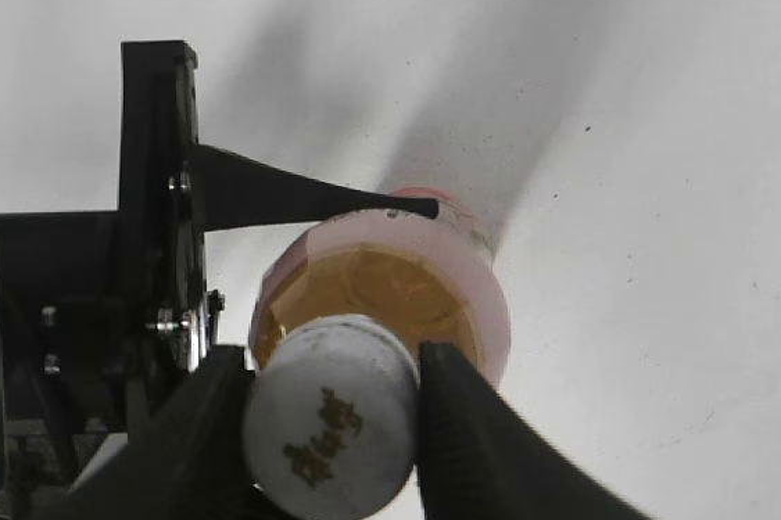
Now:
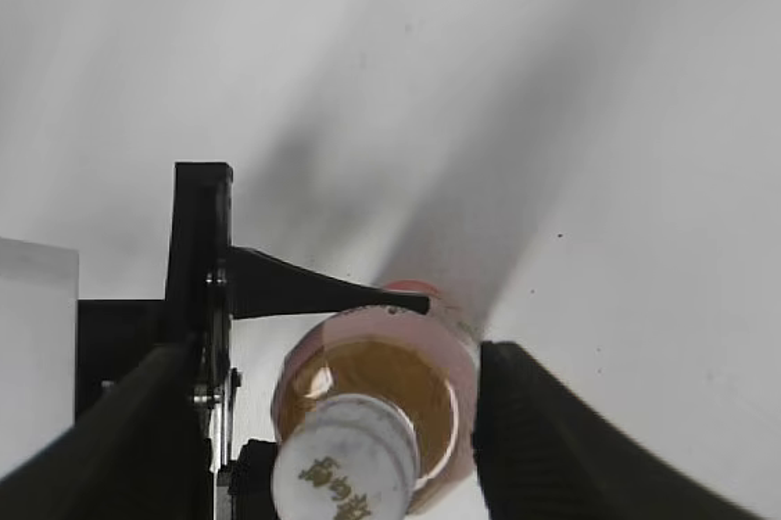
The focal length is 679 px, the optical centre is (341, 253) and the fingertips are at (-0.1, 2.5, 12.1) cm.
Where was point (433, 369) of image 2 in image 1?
[442, 285]
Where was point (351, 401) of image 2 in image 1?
[336, 329]
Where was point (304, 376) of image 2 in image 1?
[284, 296]
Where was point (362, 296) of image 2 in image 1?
[357, 200]
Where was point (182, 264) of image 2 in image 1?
[137, 167]
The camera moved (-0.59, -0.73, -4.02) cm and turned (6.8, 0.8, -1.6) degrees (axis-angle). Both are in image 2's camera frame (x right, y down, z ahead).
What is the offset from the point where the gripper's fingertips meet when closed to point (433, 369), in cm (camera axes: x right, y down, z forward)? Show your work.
In image 1: (442, 285)
Lens distortion: small
With the camera's turn undone = (442, 285) rotated by (-6.8, -0.8, 1.6) degrees = (431, 369)
Shift in x = 431 - 433 = -2 px, too small to triangulate
Estimated depth ≈ 19.8 cm
Right of the camera = (x - centre x) · depth / focal length = (433 - 341) · 19.8 / 679 = 2.7 cm
Down from the camera = (y - centre y) · depth / focal length = (369 - 253) · 19.8 / 679 = 3.4 cm
Offset = (right, down, depth) - fingertips = (2.7, 3.4, 19.8) - (-0.1, 2.5, 12.1) = (2.8, 0.9, 7.7) cm
Is that point where the fingertips would close? no
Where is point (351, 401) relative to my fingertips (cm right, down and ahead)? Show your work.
In image 1: (336, 329)
Lens distortion: small
With the camera's turn undone = (336, 329) rotated by (-6.8, -0.8, 1.6) degrees = (323, 412)
Shift in x = 323 - 351 = -28 px
Pixels from centre = 323 - 341 = -18 px
Depth = (focal length · move right - pixels from centre · move ahead) / shift = (679 · (-0.59) - (-18) · (-4.02)) / (-28) = (-400.61 - 72.36) / (-28) = -472.97 / (-28) = 16.9 cm
Right of the camera = (x - centre x) · depth / focal length = (351 - 341) · 16.9 / 679 = 0.2 cm
Down from the camera = (y - centre y) · depth / focal length = (401 - 253) · 16.9 / 679 = 3.7 cm
Offset = (right, down, depth) - fingertips = (0.2, 3.7, 16.9) - (-0.1, 2.5, 12.1) = (0.3, 1.2, 4.8) cm
Is that point where the fingertips would close? no
